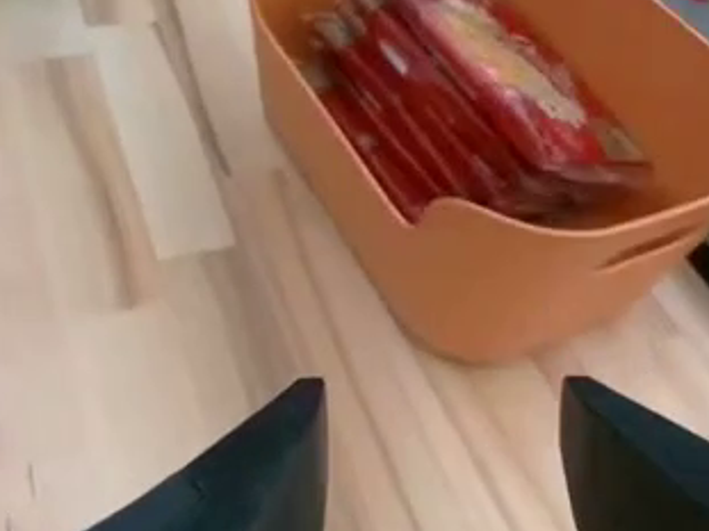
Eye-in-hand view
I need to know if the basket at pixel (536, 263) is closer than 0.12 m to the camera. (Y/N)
N
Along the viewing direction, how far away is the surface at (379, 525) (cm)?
30.6 cm
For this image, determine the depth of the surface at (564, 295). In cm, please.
31.0 cm
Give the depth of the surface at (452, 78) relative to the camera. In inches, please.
14.7 in
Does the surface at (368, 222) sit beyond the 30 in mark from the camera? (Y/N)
N
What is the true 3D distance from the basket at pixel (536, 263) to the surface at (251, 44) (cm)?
30.6 cm
